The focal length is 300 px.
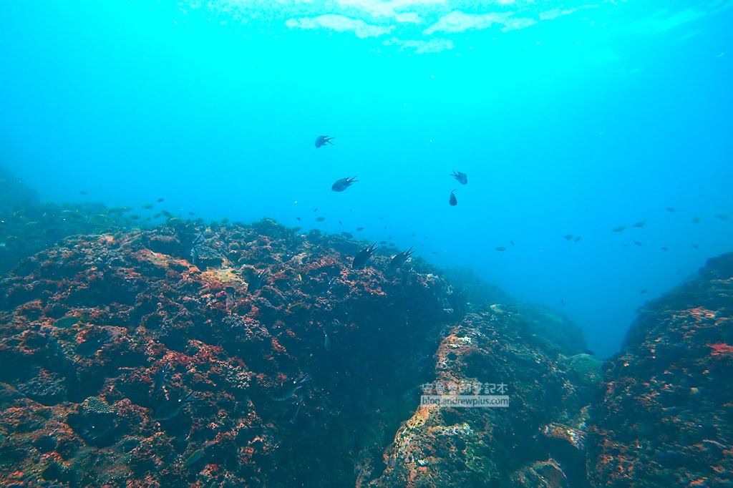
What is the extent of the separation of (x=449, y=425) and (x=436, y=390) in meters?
0.81

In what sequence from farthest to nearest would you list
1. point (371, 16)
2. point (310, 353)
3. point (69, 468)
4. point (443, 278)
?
point (371, 16) > point (443, 278) > point (310, 353) > point (69, 468)

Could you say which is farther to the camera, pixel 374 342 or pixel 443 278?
pixel 443 278

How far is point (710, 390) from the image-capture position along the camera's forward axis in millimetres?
6473

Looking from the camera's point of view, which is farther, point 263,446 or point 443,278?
point 443,278

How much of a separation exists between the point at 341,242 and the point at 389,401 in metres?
7.68

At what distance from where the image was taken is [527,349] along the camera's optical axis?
10211mm

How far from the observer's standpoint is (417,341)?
898cm

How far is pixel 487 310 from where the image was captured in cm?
1270

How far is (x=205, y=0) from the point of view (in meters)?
36.3

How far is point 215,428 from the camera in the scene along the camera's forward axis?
5.13m

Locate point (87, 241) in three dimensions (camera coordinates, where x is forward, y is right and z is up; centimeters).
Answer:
(983, -925, 8)

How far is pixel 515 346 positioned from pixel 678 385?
3.92 metres

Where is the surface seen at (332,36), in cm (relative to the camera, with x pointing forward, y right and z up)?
(3831, -440, 2690)

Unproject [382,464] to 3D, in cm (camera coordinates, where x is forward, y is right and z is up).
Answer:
(654, 36, -488)

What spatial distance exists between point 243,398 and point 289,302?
270 cm

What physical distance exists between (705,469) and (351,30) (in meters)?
43.4

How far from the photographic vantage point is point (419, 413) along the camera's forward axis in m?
7.09

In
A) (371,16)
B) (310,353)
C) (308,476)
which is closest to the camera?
(308,476)

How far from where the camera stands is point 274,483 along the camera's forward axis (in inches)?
206

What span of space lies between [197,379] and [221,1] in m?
46.0

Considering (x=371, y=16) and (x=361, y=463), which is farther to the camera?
(x=371, y=16)

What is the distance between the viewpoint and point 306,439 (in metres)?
6.00
